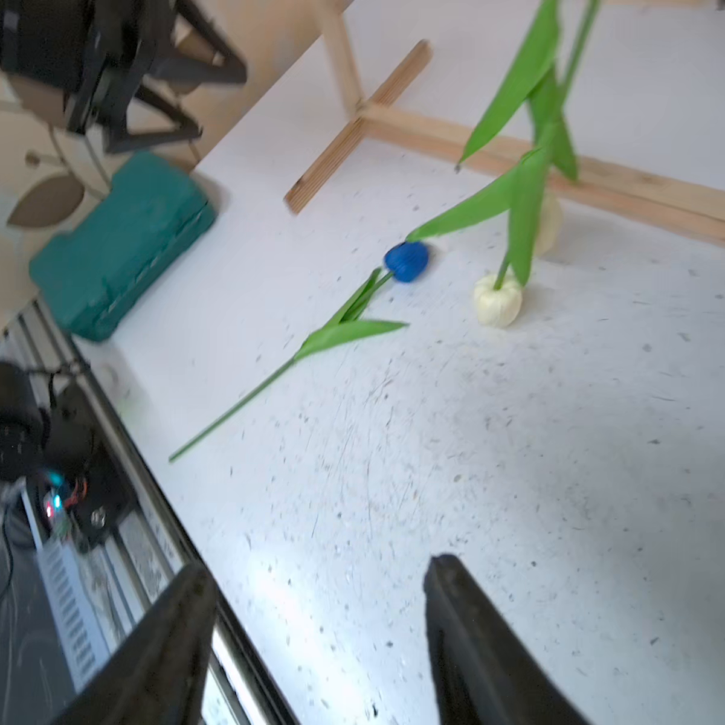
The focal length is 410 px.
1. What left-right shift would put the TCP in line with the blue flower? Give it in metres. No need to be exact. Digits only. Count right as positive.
0.08
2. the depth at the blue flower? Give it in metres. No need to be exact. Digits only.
0.38
